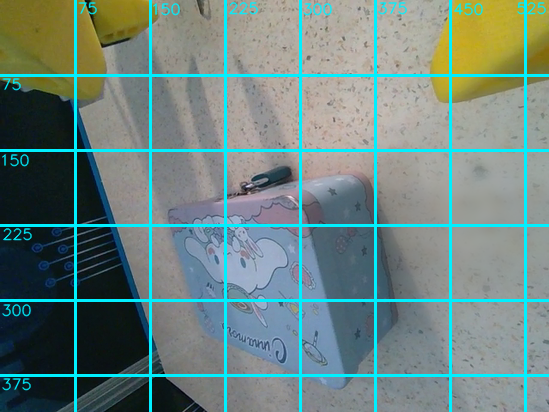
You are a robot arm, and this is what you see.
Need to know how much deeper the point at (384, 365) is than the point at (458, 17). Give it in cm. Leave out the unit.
19.4
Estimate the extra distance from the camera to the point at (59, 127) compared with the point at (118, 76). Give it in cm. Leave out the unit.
19.2
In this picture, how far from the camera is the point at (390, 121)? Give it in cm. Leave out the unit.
21.2
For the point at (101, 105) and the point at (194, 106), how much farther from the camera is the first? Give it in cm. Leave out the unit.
17.7
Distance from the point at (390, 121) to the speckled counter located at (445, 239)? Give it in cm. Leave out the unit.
8.3
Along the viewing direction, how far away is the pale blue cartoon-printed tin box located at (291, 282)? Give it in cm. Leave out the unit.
21.0
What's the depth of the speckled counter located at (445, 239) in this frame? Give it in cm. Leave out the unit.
21.0
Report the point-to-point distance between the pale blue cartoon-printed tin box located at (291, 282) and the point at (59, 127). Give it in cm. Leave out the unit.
65.4
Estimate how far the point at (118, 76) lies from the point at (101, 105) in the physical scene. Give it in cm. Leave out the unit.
9.7
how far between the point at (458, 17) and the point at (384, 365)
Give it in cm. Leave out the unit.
26.8
